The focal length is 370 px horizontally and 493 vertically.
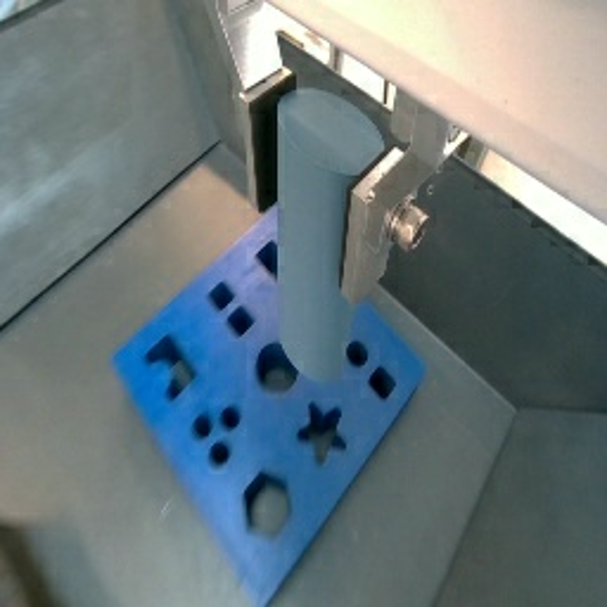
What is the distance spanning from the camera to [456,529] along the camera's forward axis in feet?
1.183

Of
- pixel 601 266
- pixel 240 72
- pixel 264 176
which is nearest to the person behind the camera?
pixel 240 72

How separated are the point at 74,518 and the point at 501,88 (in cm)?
42.7

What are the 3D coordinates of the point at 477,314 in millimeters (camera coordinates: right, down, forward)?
(198, 9, 402)

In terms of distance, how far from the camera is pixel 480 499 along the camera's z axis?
1.220 feet

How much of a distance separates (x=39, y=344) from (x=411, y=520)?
1.431 ft

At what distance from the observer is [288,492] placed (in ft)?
1.069

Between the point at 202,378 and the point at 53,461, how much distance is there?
17.1 cm

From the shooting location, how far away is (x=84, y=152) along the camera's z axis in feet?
1.543

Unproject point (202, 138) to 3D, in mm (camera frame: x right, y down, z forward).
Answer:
(-141, -186, 554)

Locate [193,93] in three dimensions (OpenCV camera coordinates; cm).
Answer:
(-15.3, -23.3, 54.5)

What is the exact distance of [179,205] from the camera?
51.8 centimetres

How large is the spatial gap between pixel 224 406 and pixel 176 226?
0.766 ft

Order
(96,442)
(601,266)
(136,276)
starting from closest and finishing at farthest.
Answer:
(601,266) → (96,442) → (136,276)

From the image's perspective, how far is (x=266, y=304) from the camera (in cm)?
40.0

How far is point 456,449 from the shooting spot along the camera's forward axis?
392 millimetres

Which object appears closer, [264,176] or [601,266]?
[264,176]

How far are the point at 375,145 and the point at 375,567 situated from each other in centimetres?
32.1

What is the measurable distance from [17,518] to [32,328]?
0.532 feet

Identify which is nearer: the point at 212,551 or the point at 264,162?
the point at 264,162

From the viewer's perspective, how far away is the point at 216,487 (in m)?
0.323

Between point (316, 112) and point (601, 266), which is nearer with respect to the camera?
point (316, 112)

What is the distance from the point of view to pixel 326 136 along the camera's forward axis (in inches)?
4.83
